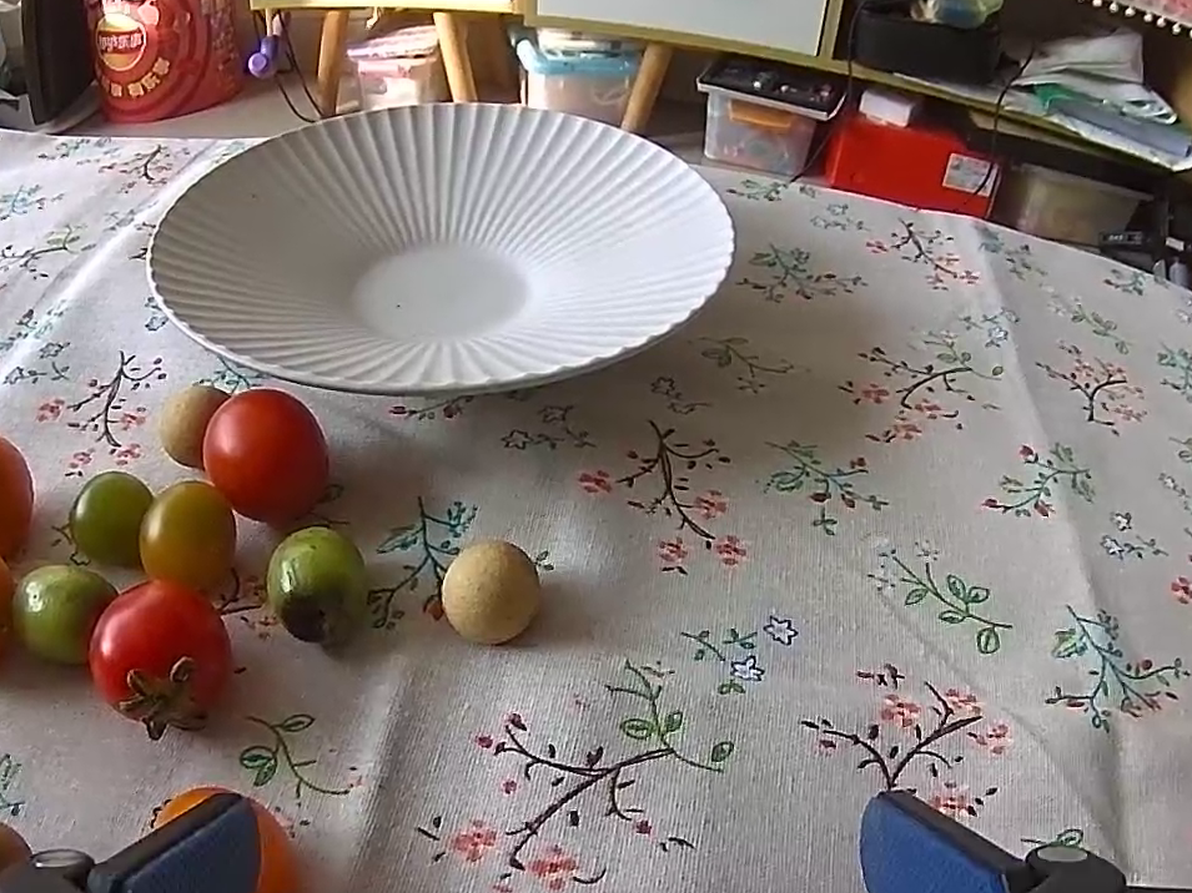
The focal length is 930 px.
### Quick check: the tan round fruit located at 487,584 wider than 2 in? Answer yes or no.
No

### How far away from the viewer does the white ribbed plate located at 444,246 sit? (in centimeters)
Roughly 35.2 cm from the viewpoint.

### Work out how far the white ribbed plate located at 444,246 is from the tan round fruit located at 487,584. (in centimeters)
It's about 18.4 cm.

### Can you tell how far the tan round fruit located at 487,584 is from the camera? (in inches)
It's about 9.0 in away.

